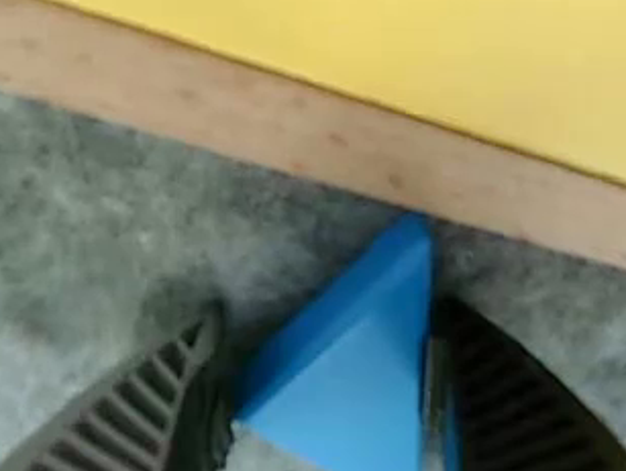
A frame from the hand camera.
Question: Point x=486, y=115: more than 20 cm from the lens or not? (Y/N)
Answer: N

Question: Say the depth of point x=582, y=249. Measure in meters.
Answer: Estimated at 0.107 m.

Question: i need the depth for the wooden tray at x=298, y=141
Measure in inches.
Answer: The camera is 3.7 in from the wooden tray at x=298, y=141.

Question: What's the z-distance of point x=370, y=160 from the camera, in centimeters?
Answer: Somewhere near 9.7 cm.

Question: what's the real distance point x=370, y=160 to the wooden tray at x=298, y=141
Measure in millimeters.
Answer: It comes to 8 mm.

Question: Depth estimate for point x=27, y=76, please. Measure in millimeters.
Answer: About 88 mm from the camera.

